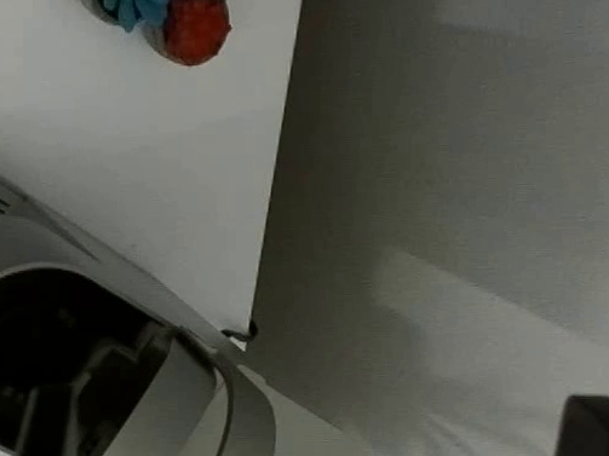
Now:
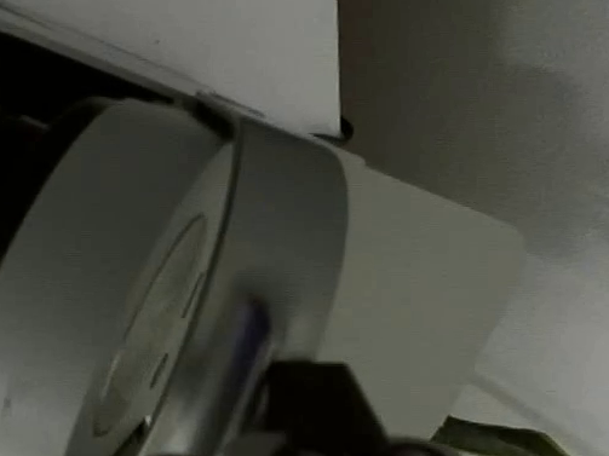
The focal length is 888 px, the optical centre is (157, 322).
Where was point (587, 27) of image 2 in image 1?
[431, 293]
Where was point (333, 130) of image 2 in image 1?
[244, 329]
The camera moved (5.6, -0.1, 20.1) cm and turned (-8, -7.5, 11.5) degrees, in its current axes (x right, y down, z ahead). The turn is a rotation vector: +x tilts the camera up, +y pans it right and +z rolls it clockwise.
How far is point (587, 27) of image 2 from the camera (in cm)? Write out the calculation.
Match in image 1: (431, 293)
Lens distortion: small
With the camera's turn undone = (431, 293) rotated by (8, 7.5, -11.5) degrees = (545, 93)
Parallax in y = 93 − 27 = 66 px
Pixels from centre = 93 − 322 = -229 px
Depth = (focal length × move down − pixels from centre × move ahead) / parallax = (888 × (-0.1) − (-229) × 20.1) / 66 = (-88.8 − (-4602.9)) / 66 = 4514.1 / 66 = 68.4 cm
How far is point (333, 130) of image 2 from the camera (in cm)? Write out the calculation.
Match in image 1: (244, 329)
Lens distortion: small
With the camera's turn undone = (244, 329) rotated by (8, 7.5, -11.5) degrees = (351, 174)
Parallax in y = 174 − 130 = 44 px
Pixels from centre = 174 − 322 = -148 px
Depth = (focal length × move down − pixels from centre × move ahead) / parallax = (888 × (-0.1) − (-148) × 20.1) / 44 = (-88.8 − (-2974.8)) / 44 = 2886 / 44 = 65.6 cm
